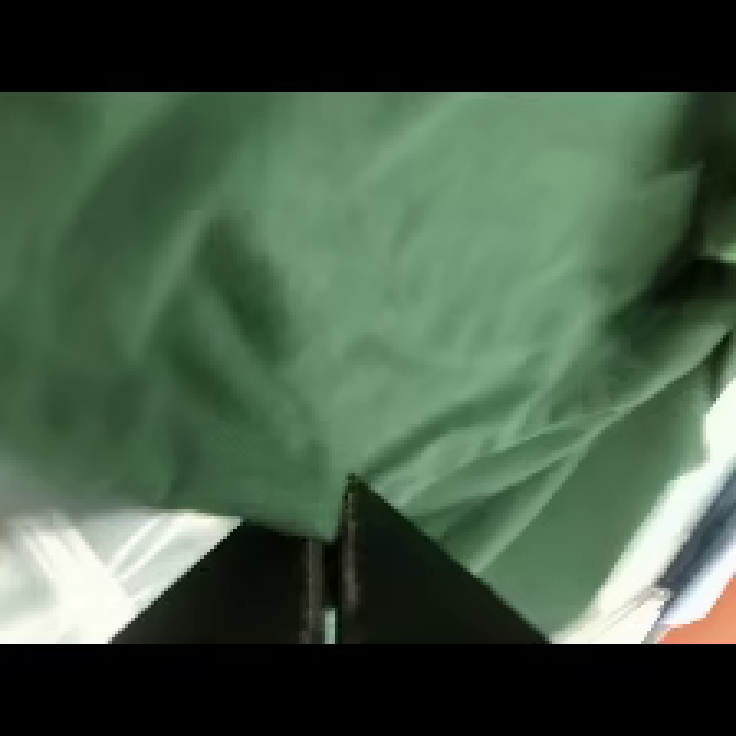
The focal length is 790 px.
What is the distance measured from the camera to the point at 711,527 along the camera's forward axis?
2.137ft

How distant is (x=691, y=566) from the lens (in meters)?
0.660

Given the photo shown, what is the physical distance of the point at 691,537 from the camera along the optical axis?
0.660 m

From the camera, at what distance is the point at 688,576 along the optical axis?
0.660 meters

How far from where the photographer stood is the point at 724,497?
0.643m

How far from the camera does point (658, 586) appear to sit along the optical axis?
673 millimetres

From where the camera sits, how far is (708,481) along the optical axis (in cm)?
56.2

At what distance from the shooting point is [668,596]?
0.670 metres

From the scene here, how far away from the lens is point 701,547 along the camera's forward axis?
65.6 cm
